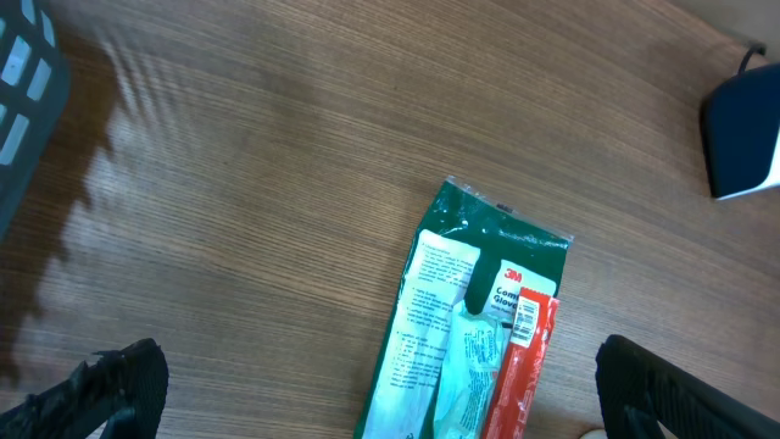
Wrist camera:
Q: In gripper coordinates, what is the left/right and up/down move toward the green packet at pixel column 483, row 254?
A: It's 7.3 cm to the right and 8.9 cm down.
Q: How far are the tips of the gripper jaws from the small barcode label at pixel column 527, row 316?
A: Close to 21.0 cm.
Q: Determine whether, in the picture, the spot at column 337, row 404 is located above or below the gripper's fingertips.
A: The spot at column 337, row 404 appears below the gripper's fingertips in the picture.
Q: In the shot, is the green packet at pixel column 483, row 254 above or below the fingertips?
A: The green packet at pixel column 483, row 254 appears above the fingertips in the shot.
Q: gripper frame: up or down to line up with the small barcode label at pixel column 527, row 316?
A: The gripper should go down.
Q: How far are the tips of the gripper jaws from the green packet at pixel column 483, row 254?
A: Close to 23.0 cm.
